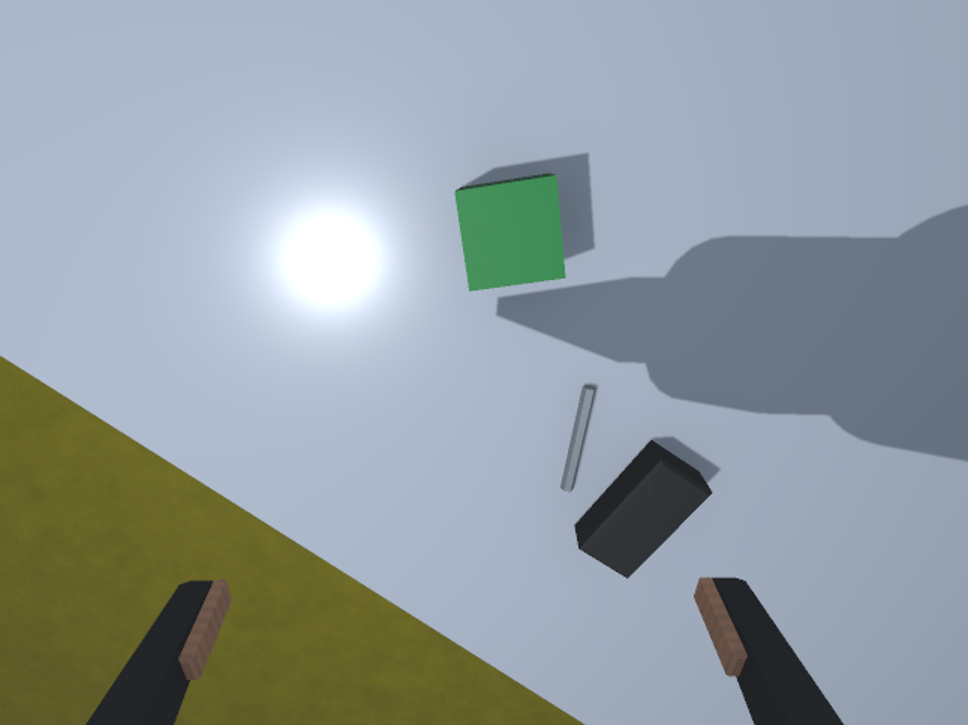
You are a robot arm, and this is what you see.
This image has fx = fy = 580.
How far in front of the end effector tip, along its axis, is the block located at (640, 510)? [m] About 0.106 m along the axis.
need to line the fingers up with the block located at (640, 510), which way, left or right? Right, that's it.
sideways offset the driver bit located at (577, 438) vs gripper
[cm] Approximately 4.9 cm to the right.
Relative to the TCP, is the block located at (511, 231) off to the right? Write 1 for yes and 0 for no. 1
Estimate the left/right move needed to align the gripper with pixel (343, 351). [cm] 5.0 cm to the left, approximately.
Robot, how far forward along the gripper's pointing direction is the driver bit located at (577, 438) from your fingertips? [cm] The driver bit located at (577, 438) is 12.7 cm ahead.
